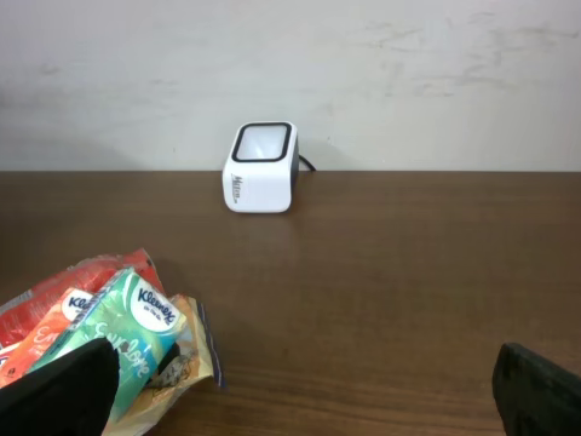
In this wrist-cam shot, is the glossy red plastic snack packet seen at (7, 326) on the left or the right side of the fingers?

left

Lateral offset direction of the orange pack seen at (53, 320) relative to the TCP: left or right?

left

How far off is the teal pack seen at (131, 316) from the hand's fingertips? (Unit: mm) Just the number.

175

Tell me the along-axis distance from the gripper's tips to the orange pack seen at (53, 320). (Unit: mm) Just the number.

129

